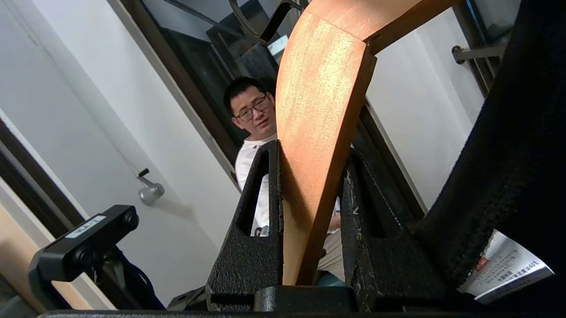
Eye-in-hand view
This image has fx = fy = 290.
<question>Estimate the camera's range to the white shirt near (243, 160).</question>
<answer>117 cm.</answer>
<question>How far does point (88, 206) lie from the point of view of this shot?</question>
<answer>105 cm.</answer>
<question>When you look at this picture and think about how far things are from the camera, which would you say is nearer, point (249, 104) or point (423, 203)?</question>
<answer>Point (249, 104).</answer>
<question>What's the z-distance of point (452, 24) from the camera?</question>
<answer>122 cm.</answer>
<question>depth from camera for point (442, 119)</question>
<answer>132 cm.</answer>
